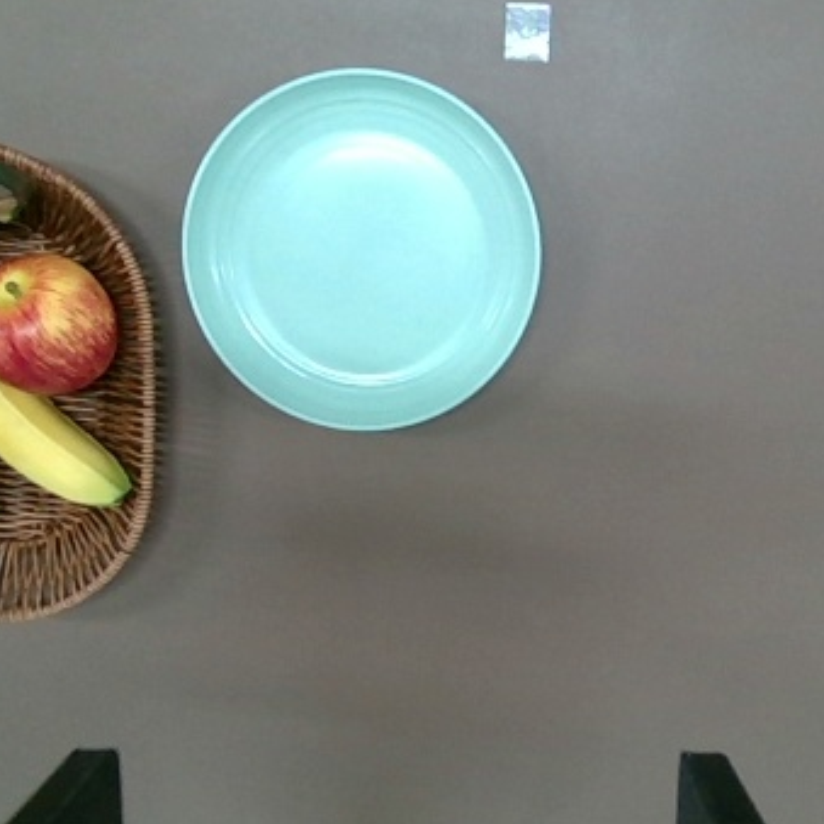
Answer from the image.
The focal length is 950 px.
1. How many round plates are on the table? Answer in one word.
One
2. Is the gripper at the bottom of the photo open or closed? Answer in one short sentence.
The gripper is open.
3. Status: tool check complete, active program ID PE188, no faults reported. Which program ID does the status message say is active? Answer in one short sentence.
The active program ID is PE188.
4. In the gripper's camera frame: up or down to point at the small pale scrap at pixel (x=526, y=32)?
Up
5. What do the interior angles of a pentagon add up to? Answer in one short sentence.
They add up to 540 degrees.
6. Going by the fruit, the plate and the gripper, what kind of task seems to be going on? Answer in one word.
Sorting
